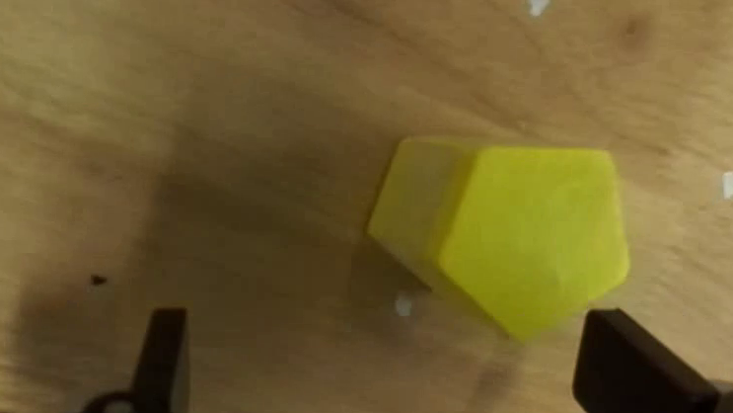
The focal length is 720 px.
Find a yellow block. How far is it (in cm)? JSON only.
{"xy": [495, 215], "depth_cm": 13.4}
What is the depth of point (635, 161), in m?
0.19
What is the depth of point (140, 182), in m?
0.17
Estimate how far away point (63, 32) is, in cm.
15.7
